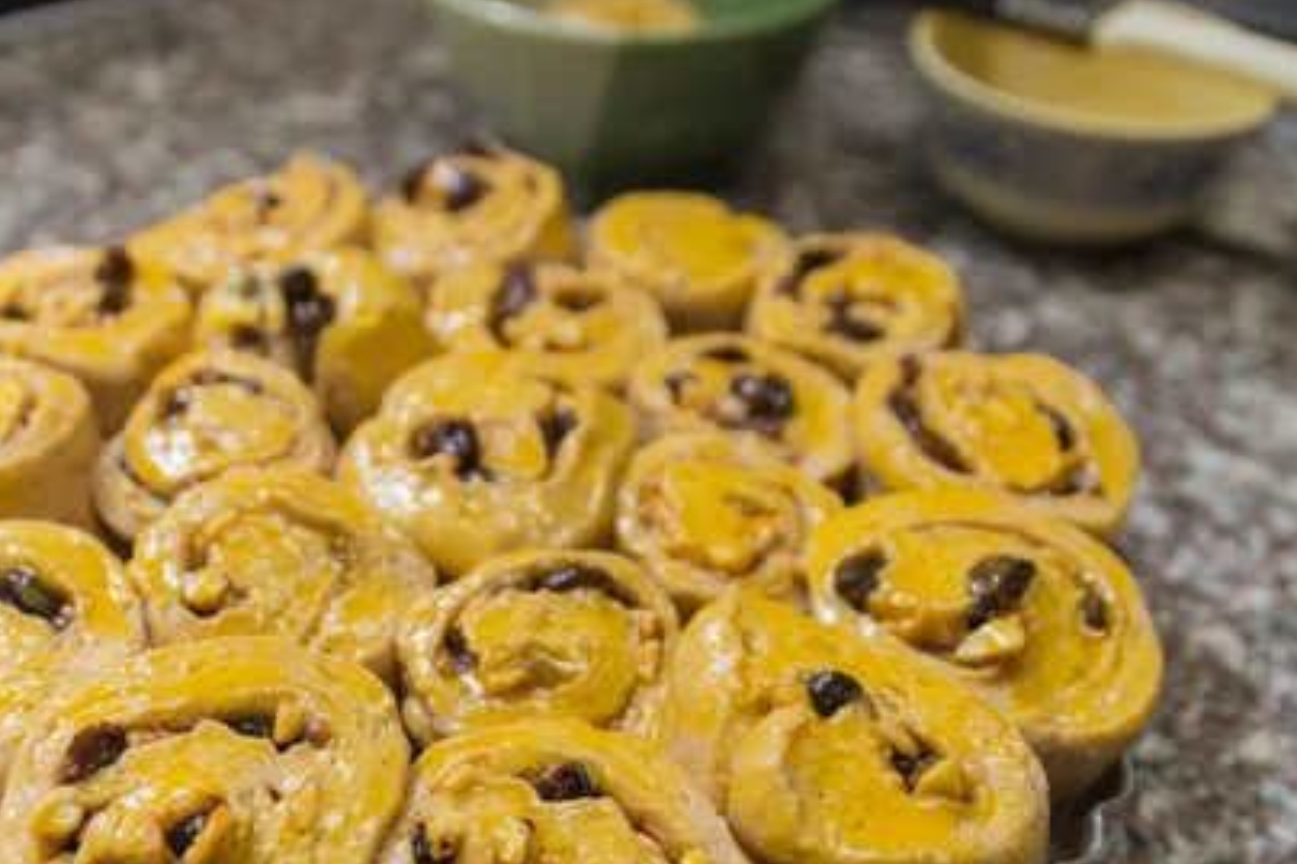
### Judge whether the small ceramic dish at (1073,130) lies more than 0.4m away from the camera. Yes or no?
Yes.

### Tell me by how much point (444,207) is farther from the camera than point (235,460). Roughly is fine.
Approx. 0.09m.

### distance from camera to the spiral pastry dough at (194,843)? Roughly is fine.
Approx. 0.40m.

### What's the 3D distance the spiral pastry dough at (194,843) to the small ceramic dish at (1073,130)? Roughly is fine.
Approx. 0.36m.

### Guess how far point (977,432) is from the lens. Roughly is fine.
Approx. 0.50m.

### How far is point (113,666) from me, looking through this camera? Roughly is fine.
Approx. 0.43m.

